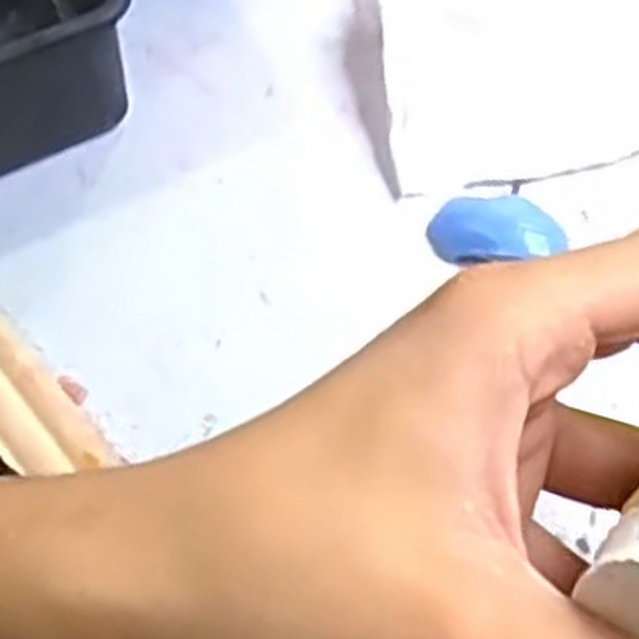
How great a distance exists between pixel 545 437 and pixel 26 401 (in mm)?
178

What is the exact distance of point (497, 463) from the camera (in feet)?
0.60

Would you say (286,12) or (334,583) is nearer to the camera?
(334,583)

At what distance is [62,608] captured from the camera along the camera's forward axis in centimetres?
18.2

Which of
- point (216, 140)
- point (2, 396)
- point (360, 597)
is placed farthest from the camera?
point (216, 140)

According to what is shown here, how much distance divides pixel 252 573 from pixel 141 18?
29.1 centimetres

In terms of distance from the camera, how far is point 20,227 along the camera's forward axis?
373mm

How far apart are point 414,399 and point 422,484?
0.58 inches

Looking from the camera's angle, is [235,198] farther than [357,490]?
Yes

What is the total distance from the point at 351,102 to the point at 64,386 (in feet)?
0.46

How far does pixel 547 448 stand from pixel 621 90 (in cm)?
19.2

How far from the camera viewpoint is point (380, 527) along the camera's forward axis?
0.567 feet

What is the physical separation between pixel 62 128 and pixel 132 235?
4.5 cm

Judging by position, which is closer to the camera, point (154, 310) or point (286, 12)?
point (154, 310)

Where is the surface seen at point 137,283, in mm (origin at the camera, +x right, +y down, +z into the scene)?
(-60, -13, 360)

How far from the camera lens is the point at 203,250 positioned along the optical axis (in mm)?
364

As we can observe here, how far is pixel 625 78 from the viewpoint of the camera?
0.37 meters

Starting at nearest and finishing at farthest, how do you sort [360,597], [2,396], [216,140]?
[360,597] < [2,396] < [216,140]

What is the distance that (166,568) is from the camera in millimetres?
178

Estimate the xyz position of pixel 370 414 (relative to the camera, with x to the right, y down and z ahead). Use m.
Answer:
(0.009, 0.016, 0.186)

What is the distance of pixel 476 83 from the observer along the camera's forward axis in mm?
365

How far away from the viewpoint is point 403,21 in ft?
1.19

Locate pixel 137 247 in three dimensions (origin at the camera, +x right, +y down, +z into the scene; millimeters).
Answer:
(-61, -25, 367)
